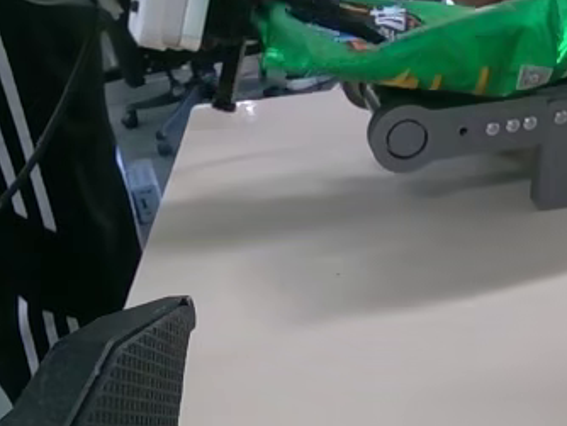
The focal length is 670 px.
(1) How far away does the bag at [503, 39] sit from the point where this was shot in millimetres? Tell me briefly.
Solution: Looking through the camera, the bag at [503, 39] is about 331 millimetres away.
(2) Depth-wise, which is further back, point [231, 102] or point [455, 63]? Tell me briefly.
Solution: Given point [231, 102] and point [455, 63], the farther one from the lens is point [231, 102].
(3) Depth of point [542, 308] from the viewer in millimetres? Tell me briefly.
Solution: The distance from the camera to point [542, 308] is 309 millimetres.
(4) Next, the distance between point [511, 58] and the bag at [503, 39]. In millimetres, please. Tell me briefly.
Solution: The vector from point [511, 58] to the bag at [503, 39] has a length of 11 millimetres.
